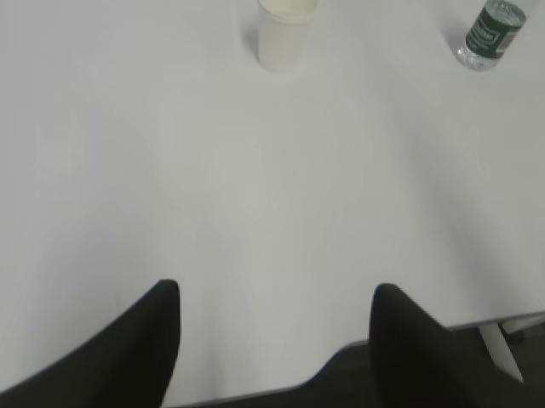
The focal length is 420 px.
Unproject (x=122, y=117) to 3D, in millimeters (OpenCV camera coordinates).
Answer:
(-164, -79, 458)

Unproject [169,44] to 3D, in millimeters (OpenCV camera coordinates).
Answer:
(-133, -188, 542)

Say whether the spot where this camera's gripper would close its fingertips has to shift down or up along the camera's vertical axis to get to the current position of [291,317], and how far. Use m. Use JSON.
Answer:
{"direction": "down", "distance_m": 0.075}

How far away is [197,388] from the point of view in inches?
12.25

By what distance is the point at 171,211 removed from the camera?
1.302 ft

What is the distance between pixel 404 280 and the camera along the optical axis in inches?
15.13

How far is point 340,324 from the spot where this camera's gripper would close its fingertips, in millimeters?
252

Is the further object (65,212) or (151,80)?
(151,80)

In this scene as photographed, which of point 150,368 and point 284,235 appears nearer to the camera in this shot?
point 150,368

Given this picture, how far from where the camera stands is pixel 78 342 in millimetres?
319

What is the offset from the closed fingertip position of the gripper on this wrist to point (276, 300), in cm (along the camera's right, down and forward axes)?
(0.1, 6.3, 23.7)

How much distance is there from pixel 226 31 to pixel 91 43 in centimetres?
17.4

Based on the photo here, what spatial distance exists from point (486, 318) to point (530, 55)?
0.46 m

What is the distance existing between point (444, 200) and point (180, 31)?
39.6cm

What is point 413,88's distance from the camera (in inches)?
21.80

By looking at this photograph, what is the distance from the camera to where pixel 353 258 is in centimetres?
39.1

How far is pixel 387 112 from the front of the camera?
1.701ft

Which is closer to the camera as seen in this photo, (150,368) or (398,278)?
(150,368)

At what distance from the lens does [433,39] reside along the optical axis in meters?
0.63

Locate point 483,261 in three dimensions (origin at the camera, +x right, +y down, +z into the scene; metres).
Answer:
(0.203, 0.069, 0.407)

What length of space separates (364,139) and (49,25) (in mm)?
419

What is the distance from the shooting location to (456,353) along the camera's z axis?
0.273 feet

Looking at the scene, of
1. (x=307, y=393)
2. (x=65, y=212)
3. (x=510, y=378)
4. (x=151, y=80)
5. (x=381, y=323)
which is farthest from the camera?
(x=151, y=80)

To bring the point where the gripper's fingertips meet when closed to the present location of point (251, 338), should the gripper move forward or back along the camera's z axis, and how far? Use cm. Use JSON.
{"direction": "forward", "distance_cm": 21.6}

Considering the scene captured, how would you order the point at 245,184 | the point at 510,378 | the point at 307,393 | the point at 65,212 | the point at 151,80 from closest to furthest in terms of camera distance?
the point at 510,378 < the point at 307,393 < the point at 65,212 < the point at 245,184 < the point at 151,80

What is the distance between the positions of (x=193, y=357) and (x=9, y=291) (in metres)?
0.15

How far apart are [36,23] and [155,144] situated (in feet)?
0.84
